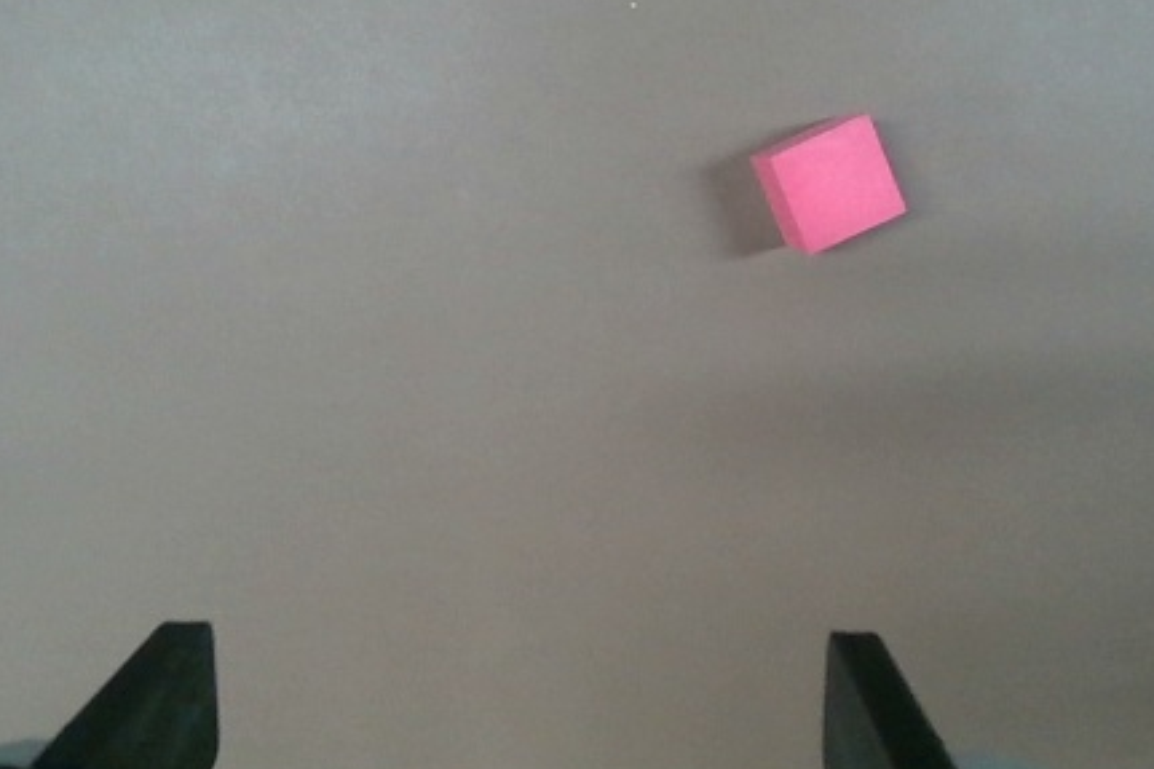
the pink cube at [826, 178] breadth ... 7 cm.
